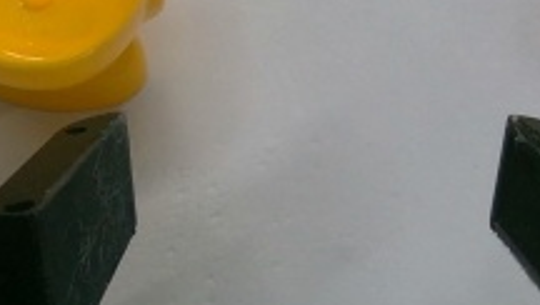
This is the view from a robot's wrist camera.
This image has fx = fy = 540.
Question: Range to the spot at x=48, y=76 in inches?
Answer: about 4.9 inches

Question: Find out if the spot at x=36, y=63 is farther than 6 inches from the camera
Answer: no

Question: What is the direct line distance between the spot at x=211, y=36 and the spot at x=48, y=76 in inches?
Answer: about 3.0 inches

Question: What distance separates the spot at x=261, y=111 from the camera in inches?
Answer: about 7.0 inches

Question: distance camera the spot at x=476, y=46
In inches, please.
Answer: about 8.3 inches

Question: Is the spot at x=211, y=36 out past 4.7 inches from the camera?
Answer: yes

